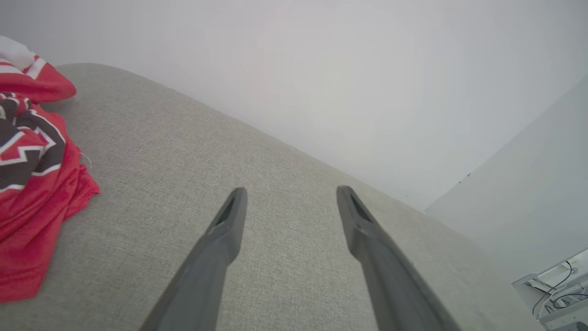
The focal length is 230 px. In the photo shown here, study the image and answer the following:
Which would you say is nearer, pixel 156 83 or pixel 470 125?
pixel 156 83

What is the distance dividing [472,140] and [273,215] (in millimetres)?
695

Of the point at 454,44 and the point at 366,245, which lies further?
the point at 454,44

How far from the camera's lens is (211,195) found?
0.256m

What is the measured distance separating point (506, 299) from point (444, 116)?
439mm

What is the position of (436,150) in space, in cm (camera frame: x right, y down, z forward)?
(43.3, -2.7, 67.5)

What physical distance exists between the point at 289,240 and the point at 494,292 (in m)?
0.432

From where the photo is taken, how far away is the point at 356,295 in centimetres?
24.5

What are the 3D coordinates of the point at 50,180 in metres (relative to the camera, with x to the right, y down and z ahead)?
(-0.175, 0.016, 0.157)

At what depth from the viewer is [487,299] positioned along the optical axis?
36.5cm

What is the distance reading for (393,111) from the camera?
0.600 metres

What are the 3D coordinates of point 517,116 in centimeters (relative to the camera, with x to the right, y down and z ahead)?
(65.2, -12.4, 62.8)

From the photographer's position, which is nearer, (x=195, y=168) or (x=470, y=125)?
(x=195, y=168)

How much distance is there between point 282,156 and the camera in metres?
0.397

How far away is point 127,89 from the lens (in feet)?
1.139

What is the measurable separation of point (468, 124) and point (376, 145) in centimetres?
26.7

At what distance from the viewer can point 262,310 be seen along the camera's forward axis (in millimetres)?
193

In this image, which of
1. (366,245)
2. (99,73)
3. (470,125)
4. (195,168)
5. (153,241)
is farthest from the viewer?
(470,125)

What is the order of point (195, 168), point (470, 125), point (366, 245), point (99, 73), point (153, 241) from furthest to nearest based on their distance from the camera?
point (470, 125) > point (99, 73) > point (195, 168) > point (153, 241) > point (366, 245)

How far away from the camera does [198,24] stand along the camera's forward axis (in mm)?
466

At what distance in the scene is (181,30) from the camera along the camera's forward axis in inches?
18.56

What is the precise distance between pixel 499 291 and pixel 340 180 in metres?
0.375

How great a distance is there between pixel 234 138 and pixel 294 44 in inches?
10.65
